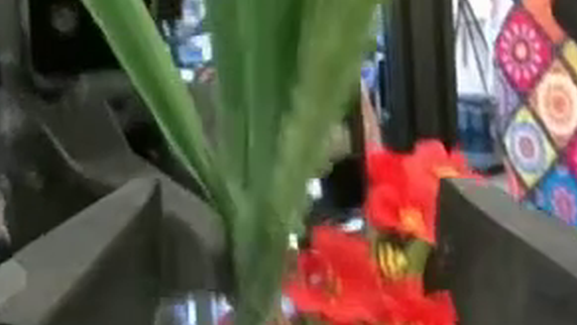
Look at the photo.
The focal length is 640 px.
From where the picture was taken, the point at <570, 145> is about 294.3 centimeters away.
Measured from the camera, the point at <22, 216> sits behind the point at <151, 272> by 8.7 centimeters.
Along the camera's viewing axis, the point at <399, 16> is 39.4 centimeters out.
The camera is separated from the point at <68, 145> by 17.4 centimeters.
The point at <399, 242> lies at roughly 25.1 centimeters from the camera.
